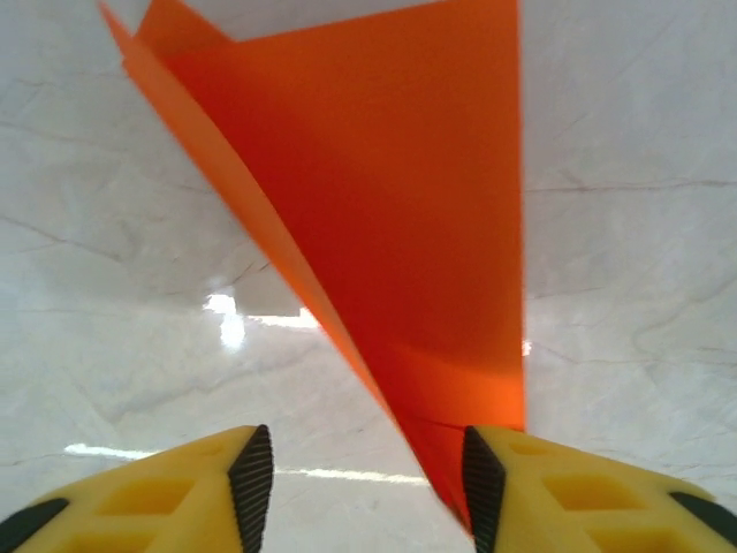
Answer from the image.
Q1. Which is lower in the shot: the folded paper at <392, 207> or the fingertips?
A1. the fingertips

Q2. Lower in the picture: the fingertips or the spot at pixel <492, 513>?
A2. the spot at pixel <492, 513>

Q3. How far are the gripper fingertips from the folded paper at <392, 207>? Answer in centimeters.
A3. roughly 5.4cm

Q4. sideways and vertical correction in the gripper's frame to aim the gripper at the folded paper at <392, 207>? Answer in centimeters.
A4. right by 0.6cm, then up by 4.1cm

